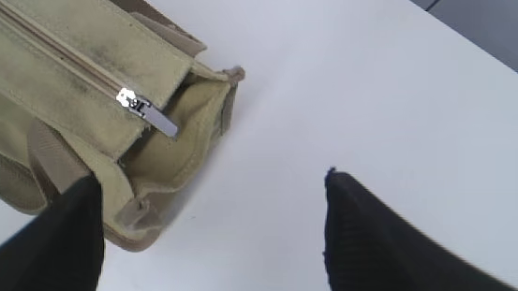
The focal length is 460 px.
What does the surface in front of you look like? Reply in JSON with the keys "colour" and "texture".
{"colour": "white or light grey", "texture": "smooth"}
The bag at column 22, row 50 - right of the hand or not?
Nope
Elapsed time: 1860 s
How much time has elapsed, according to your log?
1860 seconds
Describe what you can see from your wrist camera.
An olive or khaki fabric item with a zipper, which looks like a bag or pouch, lies at the upper left on a pale, smooth surface. Two dark gripper fingers reach in from the bottom of the view, and most of the surface to the right is empty. A darker area shows in the top right corner.
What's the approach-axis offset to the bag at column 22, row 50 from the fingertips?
0.172 metres
